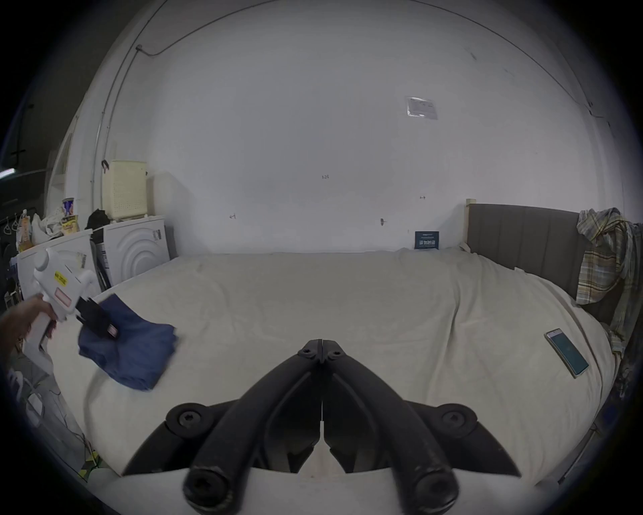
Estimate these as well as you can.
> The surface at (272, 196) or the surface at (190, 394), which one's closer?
The surface at (190, 394).
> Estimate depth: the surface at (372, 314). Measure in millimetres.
Approx. 450 millimetres.
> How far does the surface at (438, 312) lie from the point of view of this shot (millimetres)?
Approx. 410 millimetres.
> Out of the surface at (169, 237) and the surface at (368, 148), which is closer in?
The surface at (368, 148).
